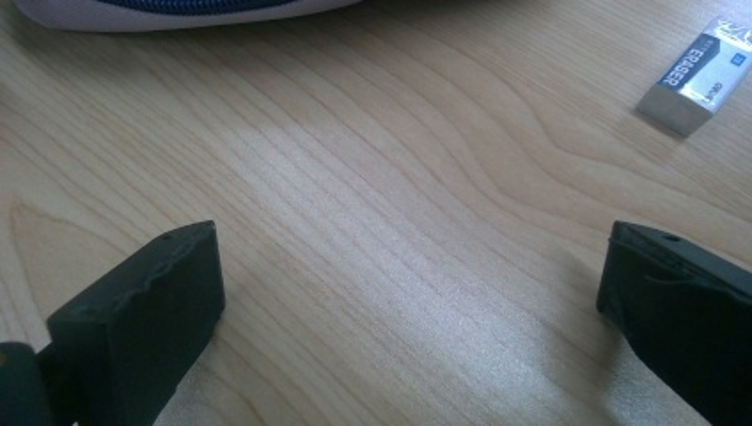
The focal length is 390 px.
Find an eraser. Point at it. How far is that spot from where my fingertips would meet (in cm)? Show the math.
Where the fingertips would meet: pixel (405, 235), depth ≈ 11.2 cm
Eraser: pixel (687, 94), depth ≈ 11.2 cm
Ahead = object depth - fingertip depth = 11.2 - 11.2 = 0.0 cm
Right of the fingertips ≈ 8.2 cm
Down from the fingertips ≈ -4.1 cm
Total distance = sqrt(ahead^2 + right^2 + down^2) = sqrt(0.0^2 + 8.2^2 + (-4.1)^2) = 9.2 cm
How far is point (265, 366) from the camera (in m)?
0.09
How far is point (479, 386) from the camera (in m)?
0.09
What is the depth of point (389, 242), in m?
0.10
